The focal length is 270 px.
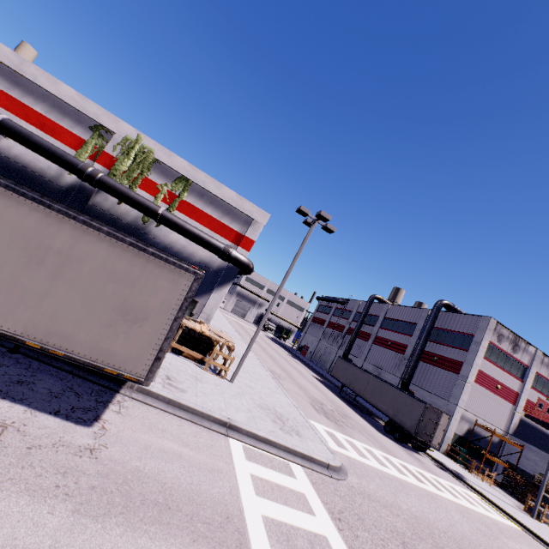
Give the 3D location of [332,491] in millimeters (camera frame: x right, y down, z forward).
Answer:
(1897, 7123, 8992)

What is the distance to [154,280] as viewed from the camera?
20.0ft

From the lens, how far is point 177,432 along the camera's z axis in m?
7.70

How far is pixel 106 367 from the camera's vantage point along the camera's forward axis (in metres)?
5.80

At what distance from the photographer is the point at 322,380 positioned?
37969mm

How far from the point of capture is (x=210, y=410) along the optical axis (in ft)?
31.0

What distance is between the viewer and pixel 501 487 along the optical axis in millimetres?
26484

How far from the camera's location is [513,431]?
1178 inches

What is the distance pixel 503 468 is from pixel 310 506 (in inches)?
1350

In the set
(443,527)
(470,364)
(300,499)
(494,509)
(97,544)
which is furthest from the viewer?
(470,364)

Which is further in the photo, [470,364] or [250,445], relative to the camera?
[470,364]

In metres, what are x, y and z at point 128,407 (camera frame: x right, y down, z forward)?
(-4.07, 3.71, 7.64)

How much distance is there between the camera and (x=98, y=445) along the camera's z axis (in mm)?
5758

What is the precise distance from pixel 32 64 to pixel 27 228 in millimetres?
20234

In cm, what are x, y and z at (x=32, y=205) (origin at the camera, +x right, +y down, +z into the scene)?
(-486, -139, 551)

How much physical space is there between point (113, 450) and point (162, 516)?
1.79 meters

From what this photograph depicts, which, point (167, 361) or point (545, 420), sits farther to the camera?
point (545, 420)

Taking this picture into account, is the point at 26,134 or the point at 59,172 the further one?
the point at 59,172

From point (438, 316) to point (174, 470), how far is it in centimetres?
3750

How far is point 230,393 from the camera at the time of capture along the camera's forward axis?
12.3 m

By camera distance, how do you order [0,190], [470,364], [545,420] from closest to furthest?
[0,190] → [470,364] → [545,420]

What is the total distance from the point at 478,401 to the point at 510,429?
558 cm

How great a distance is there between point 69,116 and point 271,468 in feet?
76.9
